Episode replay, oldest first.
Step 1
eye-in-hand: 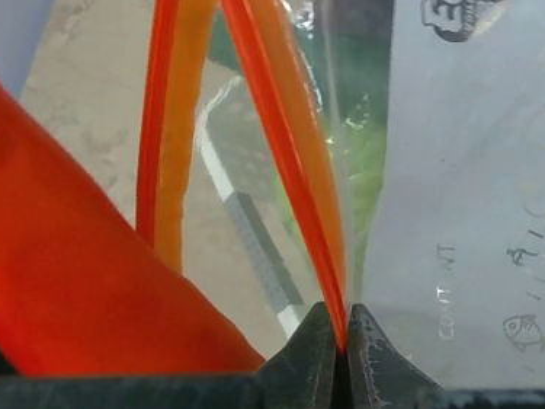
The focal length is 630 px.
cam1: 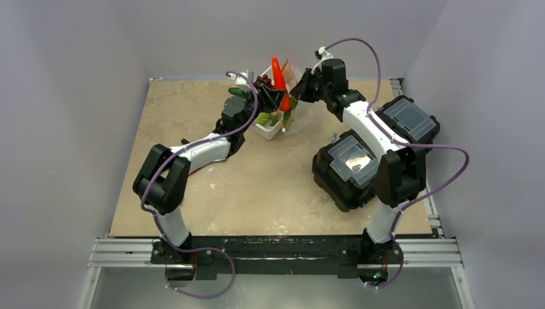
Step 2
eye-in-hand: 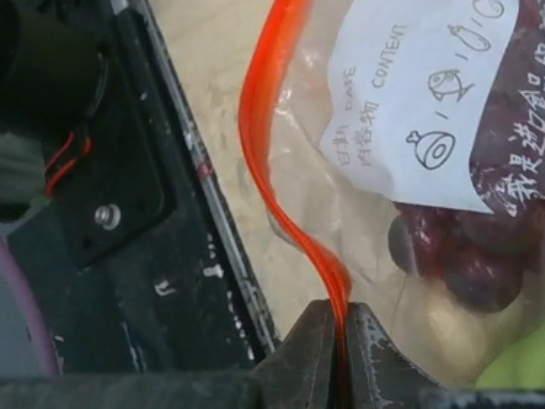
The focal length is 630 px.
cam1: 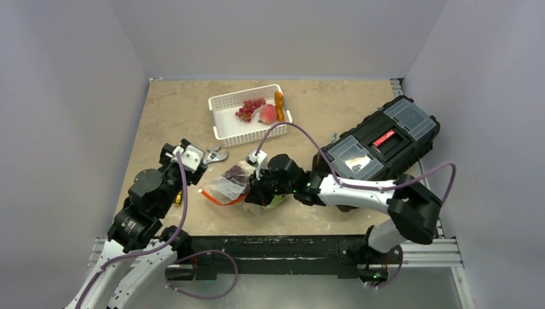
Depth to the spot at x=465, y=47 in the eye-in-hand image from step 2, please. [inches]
6.2
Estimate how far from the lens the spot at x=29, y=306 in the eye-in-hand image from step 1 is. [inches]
4.7
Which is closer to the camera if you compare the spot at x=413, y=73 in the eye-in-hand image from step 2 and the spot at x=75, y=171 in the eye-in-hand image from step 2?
spot at x=413, y=73 in the eye-in-hand image from step 2
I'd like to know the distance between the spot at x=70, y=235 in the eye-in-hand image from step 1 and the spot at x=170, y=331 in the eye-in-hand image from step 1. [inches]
1.0
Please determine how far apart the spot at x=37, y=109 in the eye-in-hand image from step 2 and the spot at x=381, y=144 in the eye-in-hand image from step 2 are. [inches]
8.9
